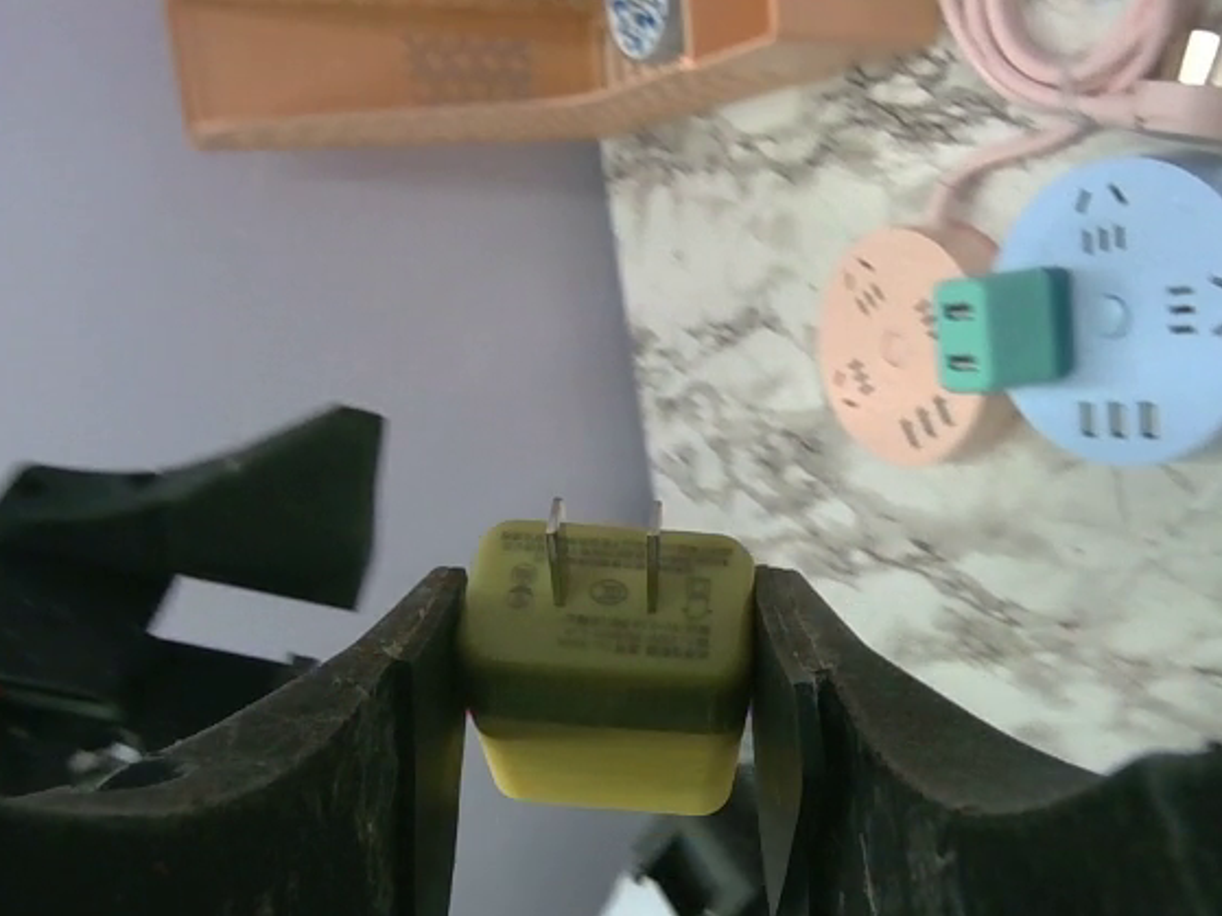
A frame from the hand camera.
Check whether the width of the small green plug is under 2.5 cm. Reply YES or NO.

NO

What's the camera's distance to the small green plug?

Estimated at 32.3 cm.

